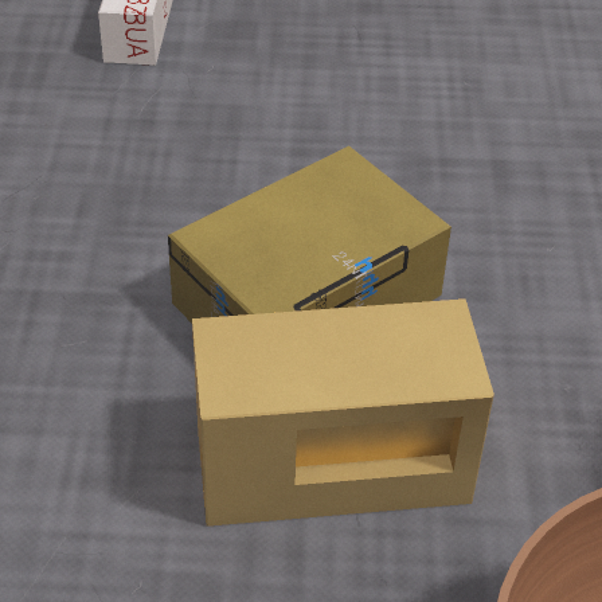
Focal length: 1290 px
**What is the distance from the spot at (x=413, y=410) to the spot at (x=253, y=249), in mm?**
85

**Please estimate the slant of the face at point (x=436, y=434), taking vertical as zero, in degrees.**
0

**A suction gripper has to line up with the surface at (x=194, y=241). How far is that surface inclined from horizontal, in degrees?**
0

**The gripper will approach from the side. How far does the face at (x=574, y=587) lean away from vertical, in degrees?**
23

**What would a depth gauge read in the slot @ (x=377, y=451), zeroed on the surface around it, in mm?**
6

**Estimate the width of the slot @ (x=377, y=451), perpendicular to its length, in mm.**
24

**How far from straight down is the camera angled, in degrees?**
44

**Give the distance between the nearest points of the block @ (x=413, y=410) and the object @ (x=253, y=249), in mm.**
9

